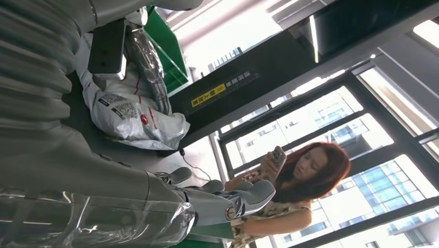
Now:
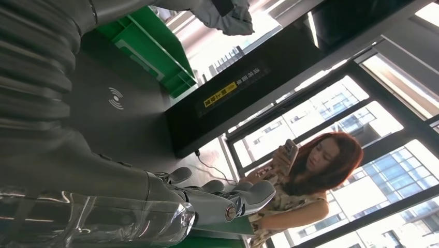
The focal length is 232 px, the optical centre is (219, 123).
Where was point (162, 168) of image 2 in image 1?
[142, 166]
